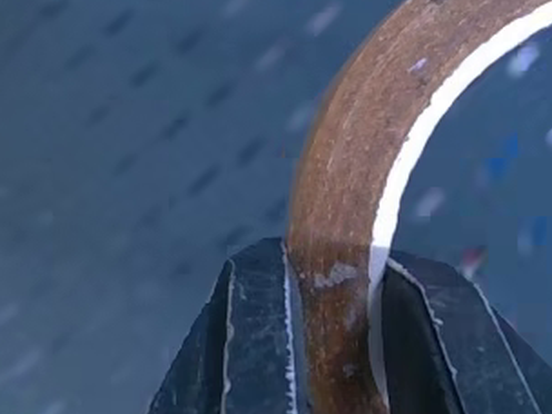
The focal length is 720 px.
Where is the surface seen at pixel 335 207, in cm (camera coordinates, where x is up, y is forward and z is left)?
(0.0, 9.5, -0.8)

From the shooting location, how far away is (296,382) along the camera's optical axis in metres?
0.066

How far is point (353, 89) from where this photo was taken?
9.6 cm

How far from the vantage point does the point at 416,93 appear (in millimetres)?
96

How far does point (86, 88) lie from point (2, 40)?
0.163 ft

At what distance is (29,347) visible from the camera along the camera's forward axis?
29.2cm

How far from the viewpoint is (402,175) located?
9.6 cm

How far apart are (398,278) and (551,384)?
0.084ft

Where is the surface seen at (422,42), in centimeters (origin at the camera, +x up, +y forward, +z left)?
(2.2, 9.6, -2.0)

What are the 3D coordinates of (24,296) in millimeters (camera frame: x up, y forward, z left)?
(-36, 291, 101)

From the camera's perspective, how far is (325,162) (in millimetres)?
95

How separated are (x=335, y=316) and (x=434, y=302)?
0.017 metres

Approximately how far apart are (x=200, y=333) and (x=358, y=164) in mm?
33

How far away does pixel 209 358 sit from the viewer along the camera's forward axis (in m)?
0.070

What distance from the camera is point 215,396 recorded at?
0.215 feet

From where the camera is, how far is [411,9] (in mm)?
96
